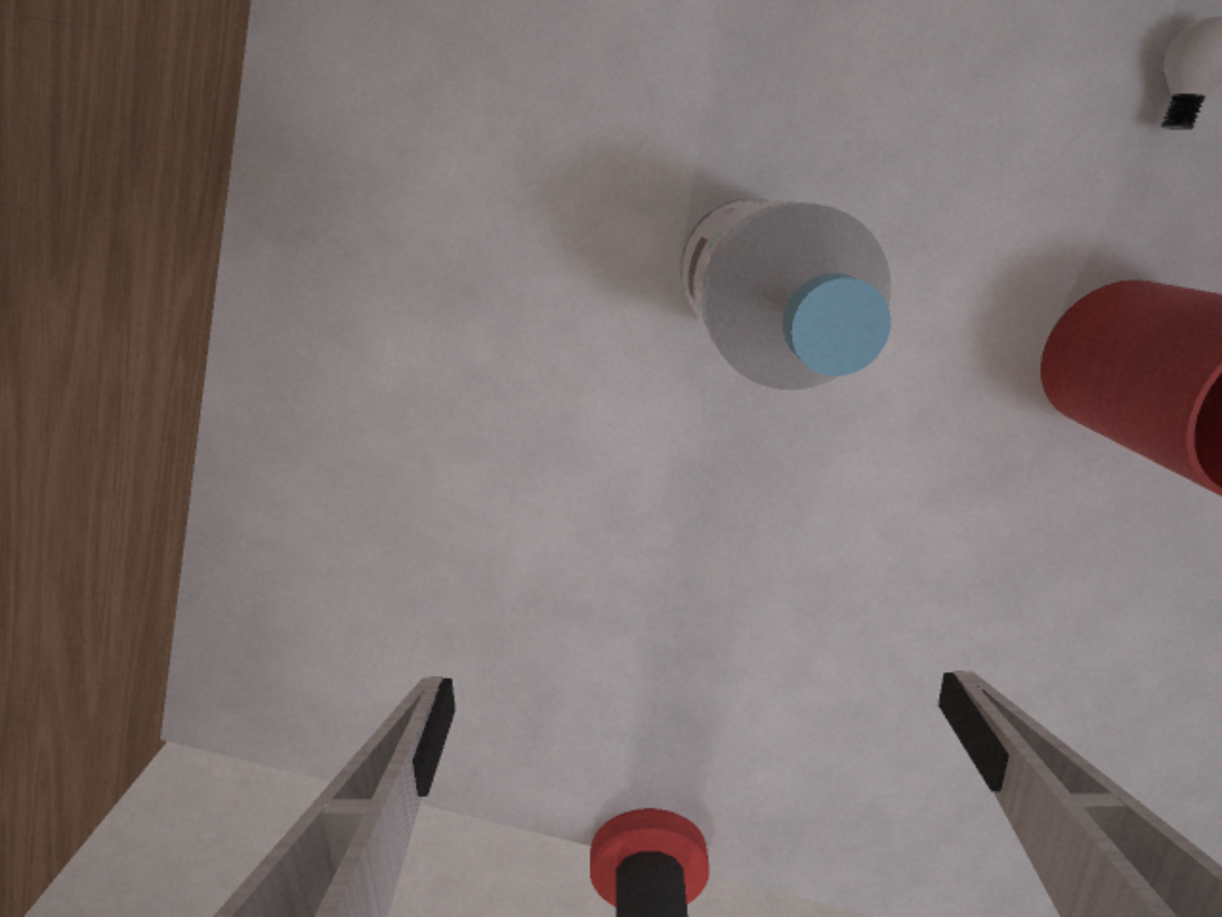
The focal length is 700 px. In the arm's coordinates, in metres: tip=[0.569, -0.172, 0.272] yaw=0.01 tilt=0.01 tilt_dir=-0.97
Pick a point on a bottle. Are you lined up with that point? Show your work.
Bottle: pixel (768, 281)
Going straight down, the gripper lands at: (641, 325)
Gap right in the image ≈ 0.039 m
Gap up in the image ≈ 0.042 m
Image right, in the arm's axes = (cos(yaw), sin(yaw)) = (cos(0.01), sin(0.01)) = (1.000, 0.010)
Image up, in the arm's axes = (-sin(yaw), cos(yaw)) = (-0.010, 1.000)
Move = gap right × image right + gap up × image up = 0.039 × (1.000, 0.010) + 0.042 × (-0.010, 1.000) = (0.039, 0.042) m
Target = tip + move = (0.569, -0.172) + (0.039, 0.042) = (0.608, -0.130) m
Length of the move = √(0.039² + 0.042²) = 0.057 m
Lined up (within 0.02 m)? 0.057 ≥ 0.02, so no
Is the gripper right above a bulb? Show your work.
Bulb: pixel (1200, 65)
Going straight down, the gripper lands at: (641, 325)
Gap right in the image ≈ 0.258 m
Gap up in the image ≈ 0.120 m
Image right, in the arm's axes = (cos(yaw), sin(yaw)) = (cos(0.01), sin(0.01)) = (1.000, 0.010)
Image up, in the arm's axes = (-sin(yaw), cos(yaw)) = (-0.010, 1.000)
Move = gap right × image right + gap up × image up = 0.258 × (1.000, 0.010) + 0.120 × (-0.010, 1.000) = (0.257, 0.123) m
Target = tip + move = (0.569, -0.172) + (0.257, 0.123) = (0.826, -0.049) m
Length of the move = √(0.257² + 0.123²) = 0.285 m
Lined up (within 0.02 m)? 0.285 ≥ 0.02, so no
